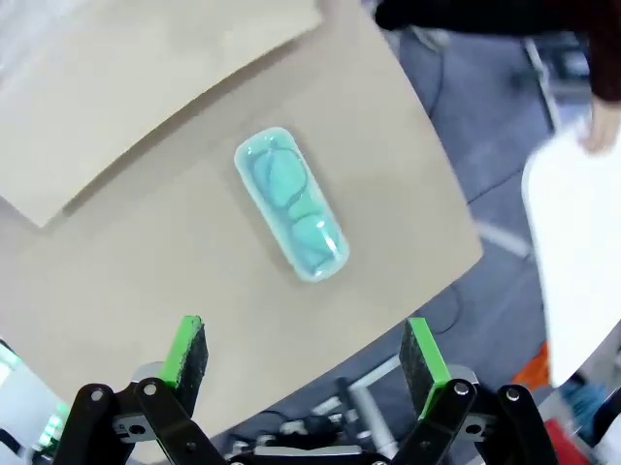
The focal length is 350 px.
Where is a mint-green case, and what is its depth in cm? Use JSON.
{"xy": [277, 176], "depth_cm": 32.2}
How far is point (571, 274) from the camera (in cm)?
51.8
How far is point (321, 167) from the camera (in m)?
0.36
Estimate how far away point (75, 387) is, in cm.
36.5
